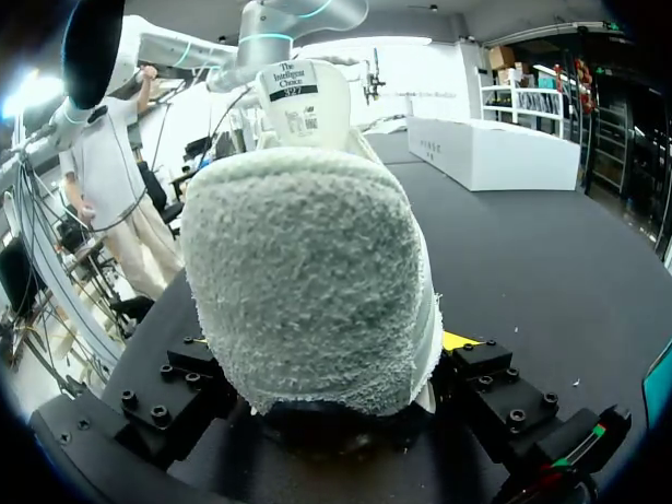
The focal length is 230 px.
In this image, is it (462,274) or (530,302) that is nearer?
(530,302)

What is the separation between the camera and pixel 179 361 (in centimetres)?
6.5

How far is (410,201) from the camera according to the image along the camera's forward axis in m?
0.297

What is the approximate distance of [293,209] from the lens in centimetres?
4.4

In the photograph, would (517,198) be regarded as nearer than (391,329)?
No

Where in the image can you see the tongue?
(302, 95)

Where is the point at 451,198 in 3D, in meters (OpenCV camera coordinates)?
(0.160, -0.074, 0.286)

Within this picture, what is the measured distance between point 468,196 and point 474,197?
0.010 m

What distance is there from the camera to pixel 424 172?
0.410 m

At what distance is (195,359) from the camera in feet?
0.211

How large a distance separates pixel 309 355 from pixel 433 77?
4.604m

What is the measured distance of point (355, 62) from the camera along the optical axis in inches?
46.15

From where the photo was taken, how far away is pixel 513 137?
0.240 m

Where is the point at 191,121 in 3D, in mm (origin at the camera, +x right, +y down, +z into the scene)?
(-2887, -2563, 3404)

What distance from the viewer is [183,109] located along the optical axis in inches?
128.54

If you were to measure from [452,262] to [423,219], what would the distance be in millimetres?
87

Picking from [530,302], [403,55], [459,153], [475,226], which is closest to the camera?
[530,302]

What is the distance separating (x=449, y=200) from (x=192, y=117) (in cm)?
503.7
